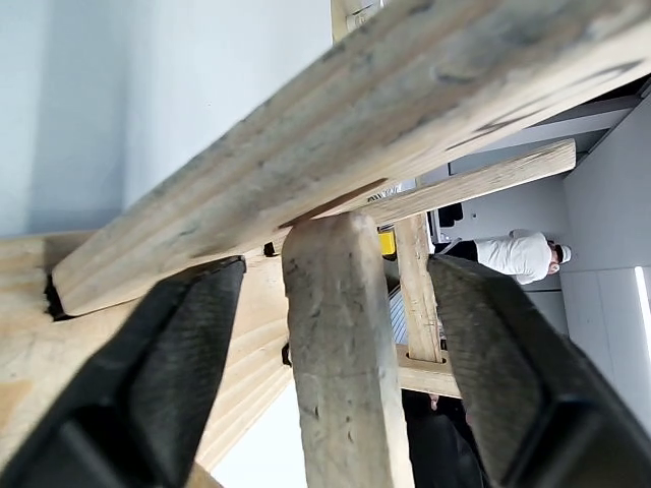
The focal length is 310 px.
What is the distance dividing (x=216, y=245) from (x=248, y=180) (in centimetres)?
2.6

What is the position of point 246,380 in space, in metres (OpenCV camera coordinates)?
(-0.064, 0.094, 0.232)

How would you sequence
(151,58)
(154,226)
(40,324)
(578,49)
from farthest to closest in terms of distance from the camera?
(151,58) > (40,324) > (154,226) > (578,49)

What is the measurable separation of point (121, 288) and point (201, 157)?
0.054 meters

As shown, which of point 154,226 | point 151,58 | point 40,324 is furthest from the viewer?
point 151,58

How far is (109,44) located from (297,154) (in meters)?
0.172

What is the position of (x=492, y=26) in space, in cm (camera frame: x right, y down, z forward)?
(2.2, -3.2, 4.3)

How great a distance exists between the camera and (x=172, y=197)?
0.234 ft

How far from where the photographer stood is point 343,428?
0.081 meters

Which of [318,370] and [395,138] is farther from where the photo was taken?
[318,370]

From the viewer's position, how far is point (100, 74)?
15.3cm

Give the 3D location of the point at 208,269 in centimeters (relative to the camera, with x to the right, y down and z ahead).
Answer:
(-3.3, 0.4, 8.2)

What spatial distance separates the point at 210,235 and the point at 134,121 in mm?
140

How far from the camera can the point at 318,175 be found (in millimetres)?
63

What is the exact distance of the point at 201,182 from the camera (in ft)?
0.220

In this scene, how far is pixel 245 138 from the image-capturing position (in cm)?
6.1

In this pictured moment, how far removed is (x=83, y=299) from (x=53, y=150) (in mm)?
78

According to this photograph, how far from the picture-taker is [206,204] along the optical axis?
6.8 cm

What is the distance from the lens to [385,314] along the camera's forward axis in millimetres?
82

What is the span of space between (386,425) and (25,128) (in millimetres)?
172

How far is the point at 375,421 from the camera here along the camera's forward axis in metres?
0.077

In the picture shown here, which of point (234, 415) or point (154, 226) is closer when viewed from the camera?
point (154, 226)

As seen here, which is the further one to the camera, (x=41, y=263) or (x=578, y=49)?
(x=41, y=263)
